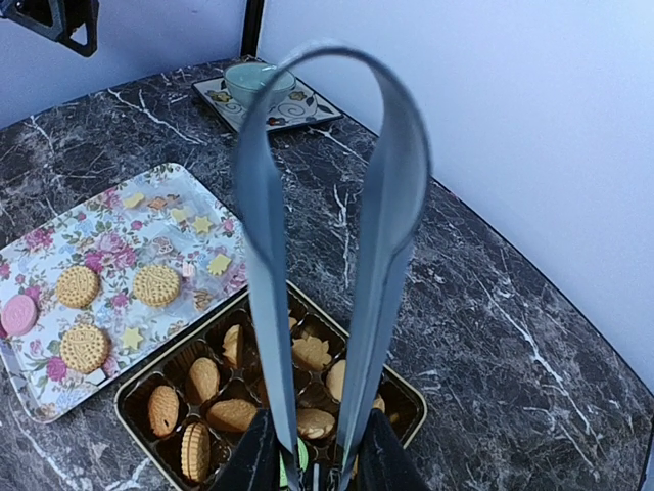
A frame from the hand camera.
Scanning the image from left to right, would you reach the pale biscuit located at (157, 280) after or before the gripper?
before
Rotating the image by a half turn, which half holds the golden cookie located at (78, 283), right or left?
right
